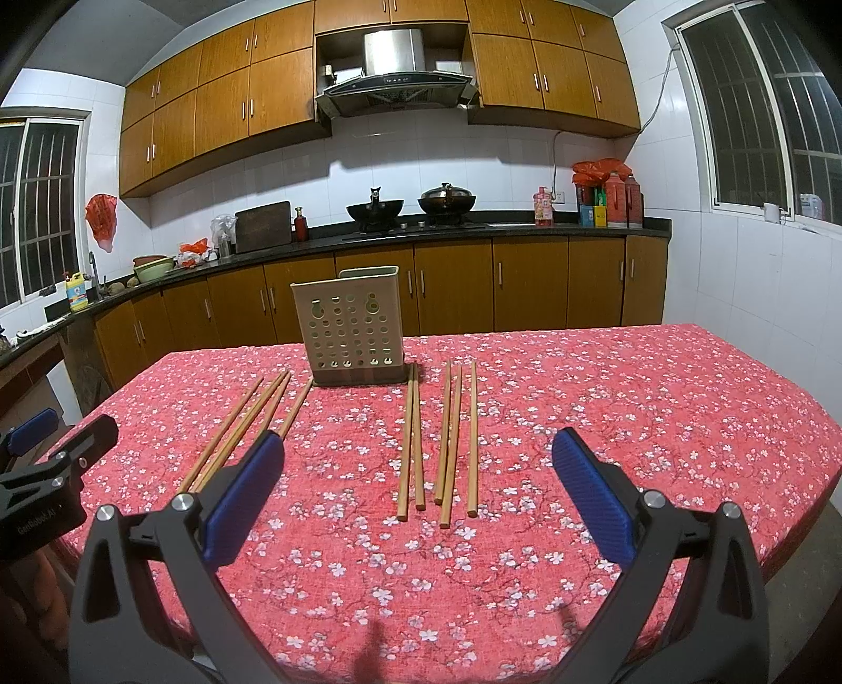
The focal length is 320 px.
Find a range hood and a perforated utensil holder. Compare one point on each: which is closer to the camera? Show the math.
Range hood: at (396, 81), depth ≈ 125.8 cm
Perforated utensil holder: at (349, 317), depth ≈ 38.6 cm
Depths: 38.6 < 125.8
Closer to the camera: perforated utensil holder
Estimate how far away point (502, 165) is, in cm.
181.6
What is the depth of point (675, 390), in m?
0.32
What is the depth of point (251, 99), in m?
1.27
